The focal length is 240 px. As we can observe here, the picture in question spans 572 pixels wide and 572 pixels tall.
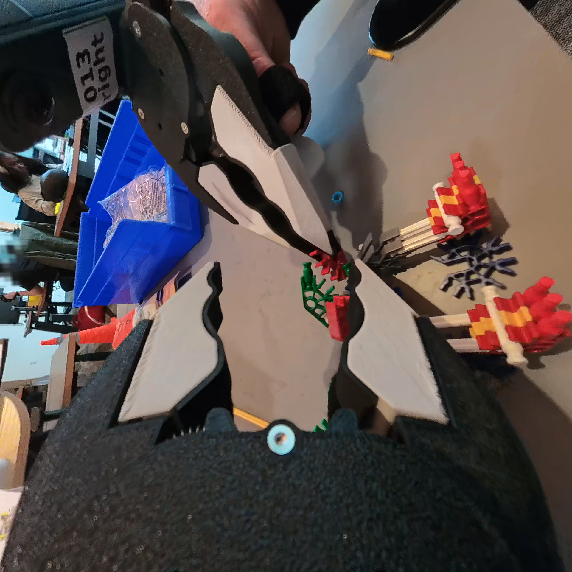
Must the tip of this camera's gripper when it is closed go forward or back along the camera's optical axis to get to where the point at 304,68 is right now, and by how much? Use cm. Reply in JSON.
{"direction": "forward", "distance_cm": 9.5}

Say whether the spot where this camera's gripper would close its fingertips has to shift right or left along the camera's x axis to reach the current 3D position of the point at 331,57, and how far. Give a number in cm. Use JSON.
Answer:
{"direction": "right", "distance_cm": 4.2}

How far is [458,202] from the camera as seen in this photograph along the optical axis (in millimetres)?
116

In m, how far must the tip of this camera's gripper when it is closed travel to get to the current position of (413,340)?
0.09

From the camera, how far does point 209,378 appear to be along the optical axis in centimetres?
6.8

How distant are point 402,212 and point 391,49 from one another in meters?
0.13

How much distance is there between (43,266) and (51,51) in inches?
156.80

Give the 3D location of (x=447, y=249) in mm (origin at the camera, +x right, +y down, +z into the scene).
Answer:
(96, -22, 143)

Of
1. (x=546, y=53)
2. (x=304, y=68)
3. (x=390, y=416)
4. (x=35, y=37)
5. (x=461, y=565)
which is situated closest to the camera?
(x=461, y=565)

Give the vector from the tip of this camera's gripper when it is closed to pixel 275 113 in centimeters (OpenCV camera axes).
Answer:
(-0.6, -7.4, -2.6)

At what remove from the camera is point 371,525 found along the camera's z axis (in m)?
0.04

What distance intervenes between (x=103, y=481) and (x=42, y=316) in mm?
6606

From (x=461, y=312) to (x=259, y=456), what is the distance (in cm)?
13.7

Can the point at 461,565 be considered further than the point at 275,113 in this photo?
No

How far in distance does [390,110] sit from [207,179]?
144mm

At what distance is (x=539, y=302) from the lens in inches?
3.81

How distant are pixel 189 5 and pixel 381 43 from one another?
15.1cm

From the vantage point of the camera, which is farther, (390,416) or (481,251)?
(481,251)

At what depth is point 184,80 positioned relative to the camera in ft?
0.39

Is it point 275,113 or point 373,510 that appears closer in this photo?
point 373,510

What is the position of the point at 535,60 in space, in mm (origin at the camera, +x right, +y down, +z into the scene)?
(132, -119, 127)

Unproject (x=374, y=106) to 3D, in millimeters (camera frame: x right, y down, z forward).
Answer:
(69, -141, 188)

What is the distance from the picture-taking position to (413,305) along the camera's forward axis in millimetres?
152

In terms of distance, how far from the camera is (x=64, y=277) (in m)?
3.10

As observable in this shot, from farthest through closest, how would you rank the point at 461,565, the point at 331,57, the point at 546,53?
1. the point at 331,57
2. the point at 546,53
3. the point at 461,565

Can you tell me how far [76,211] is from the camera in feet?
6.47

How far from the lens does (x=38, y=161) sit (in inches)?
86.72
